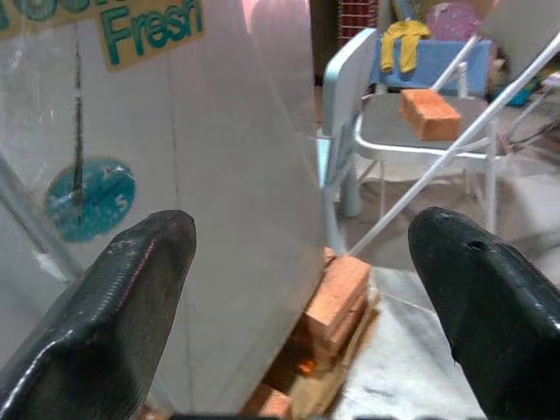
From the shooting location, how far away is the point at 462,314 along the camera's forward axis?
0.08m

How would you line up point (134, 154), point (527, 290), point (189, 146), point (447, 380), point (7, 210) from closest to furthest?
1. point (527, 290)
2. point (7, 210)
3. point (134, 154)
4. point (189, 146)
5. point (447, 380)

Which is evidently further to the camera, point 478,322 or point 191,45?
point 191,45

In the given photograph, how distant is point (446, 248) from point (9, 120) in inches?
10.52

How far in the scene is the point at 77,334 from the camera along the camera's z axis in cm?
5.6

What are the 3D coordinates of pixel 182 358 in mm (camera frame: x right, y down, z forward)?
(-125, 186, 443)

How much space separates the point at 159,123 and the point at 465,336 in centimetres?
30.9

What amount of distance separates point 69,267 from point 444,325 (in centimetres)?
29.3

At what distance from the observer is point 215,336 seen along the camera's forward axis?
0.50 meters

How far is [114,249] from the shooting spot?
72mm

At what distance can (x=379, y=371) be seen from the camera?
2.831 feet

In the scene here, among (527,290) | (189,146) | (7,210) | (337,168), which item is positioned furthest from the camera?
(337,168)

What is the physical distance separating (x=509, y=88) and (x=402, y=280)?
0.58 meters

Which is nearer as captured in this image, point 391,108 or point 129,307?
point 129,307

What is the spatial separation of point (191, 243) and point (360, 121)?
3.206ft

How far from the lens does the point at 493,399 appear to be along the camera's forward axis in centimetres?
6.8

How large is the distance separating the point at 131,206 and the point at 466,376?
0.996 feet

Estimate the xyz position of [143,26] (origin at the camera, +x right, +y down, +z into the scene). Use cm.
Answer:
(-11.2, -14.9, 28.6)

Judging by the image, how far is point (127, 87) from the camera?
0.944ft

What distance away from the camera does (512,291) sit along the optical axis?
0.06 meters

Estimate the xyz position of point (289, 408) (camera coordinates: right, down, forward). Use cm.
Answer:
(1.5, 40.3, 72.0)

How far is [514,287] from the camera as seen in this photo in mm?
63

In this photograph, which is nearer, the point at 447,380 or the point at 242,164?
the point at 242,164
